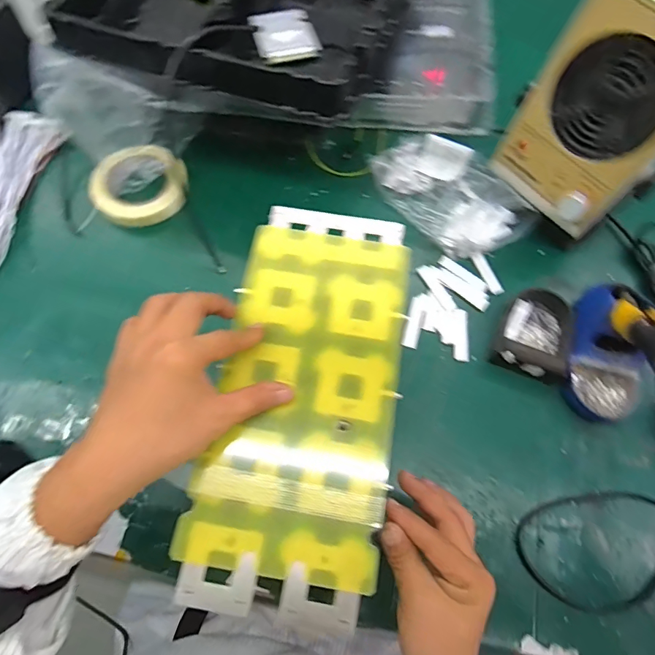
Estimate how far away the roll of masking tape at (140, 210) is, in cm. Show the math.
Endpoints: (88, 184), (187, 183)
True size ≈ 13.0 cm
Size in the image = √((187 − 88)² + (184 − 183)²) = 99 px
Focal length ≈ 440 px
Distance from the camera = focal length × true size ÷ size in the image = 440 × 13.0 ÷ 99 = 57.8 cm
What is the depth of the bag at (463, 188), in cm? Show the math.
Endpoints: (400, 140), (507, 245)
True size ≈ 19.6 cm
Size in the image = √((507 − 400)² + (245 − 140)²) = 150 px
Distance from the camera = focal length × true size ÷ size in the image = 440 × 19.6 ÷ 150 = 57.5 cm
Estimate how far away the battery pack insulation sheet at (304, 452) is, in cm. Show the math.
Endpoints: (359, 216), (290, 628)
True size ≈ 32.9 cm
Size in the image = √((359 − 290)² + (628 − 216)²) = 418 px
Distance from the camera = focal length × true size ÷ size in the image = 440 × 32.9 ÷ 418 = 34.6 cm
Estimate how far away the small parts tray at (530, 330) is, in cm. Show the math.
Endpoints: (537, 288), (537, 380)
True size ≈ 10.6 cm
Size in the image = 380 − 288 = 92 px
Distance from the camera = focal length × true size ÷ size in the image = 440 × 10.6 ÷ 92 = 50.7 cm
